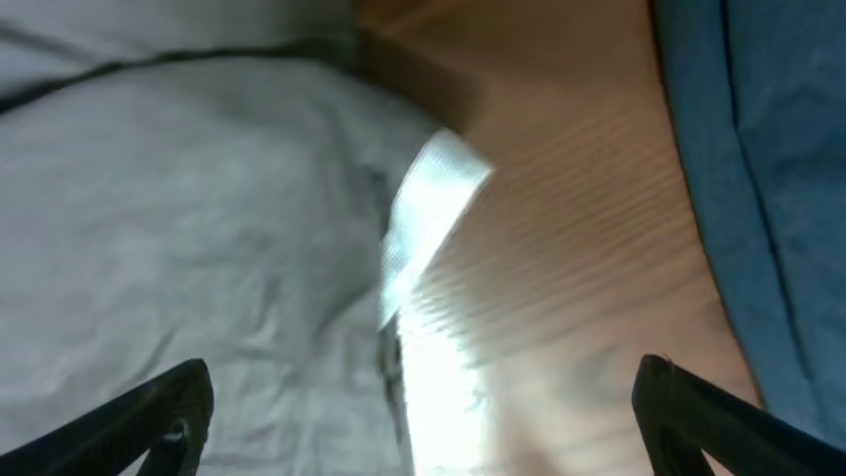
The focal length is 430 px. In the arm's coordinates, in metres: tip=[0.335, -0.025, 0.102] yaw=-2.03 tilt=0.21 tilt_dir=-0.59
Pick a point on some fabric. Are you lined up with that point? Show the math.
Fabric: pixel (754, 58)
Where the gripper would land: (414, 263)
Offset right in the picture ≈ 0.138 m
Offset up in the picture ≈ 0.088 m
Picture right, in the arm's axes = (cos(yaw), sin(yaw)) = (cos(-2.03), sin(-2.03)) = (-0.443, -0.896)
Picture up, in the arm's axes = (-sin(yaw), cos(yaw)) = (0.896, -0.443)
Move = offset right * picture right + offset up * picture up = 0.138 * (-0.443, -0.896) + 0.088 * (0.896, -0.443) = (0.018, -0.163) m
Target = tip + move = (0.335, -0.025) + (0.018, -0.163) = (0.353, -0.188) m
Distance to move = sqrt(0.018^2 + (-0.163)^2) = 0.164 m
Lined up (within 0.02 m)? 0.164 >= 0.02, so no
